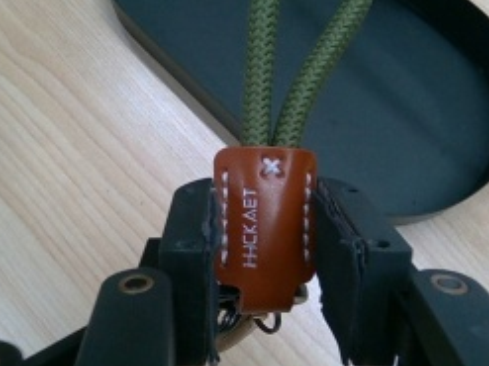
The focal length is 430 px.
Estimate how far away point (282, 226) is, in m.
0.096
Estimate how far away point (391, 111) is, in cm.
26.4
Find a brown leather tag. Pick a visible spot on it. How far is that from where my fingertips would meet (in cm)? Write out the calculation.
Where the fingertips would meet: pixel (263, 214), depth ~ 11.2 cm
Brown leather tag: pixel (266, 175), depth ~ 9.6 cm
Ahead = object depth - fingertip depth = 9.6 - 11.2 = -1.6 cm
Right of the fingertips ~ -0.1 cm
Down from the fingertips ~ -1.0 cm
Straight-line distance = sqrt(ahead**2 + right**2 + down**2) = sqrt((-1.6)**2 + (-0.1)**2 + (-1.0)**2) = 1.9 cm
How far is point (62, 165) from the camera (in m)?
0.264
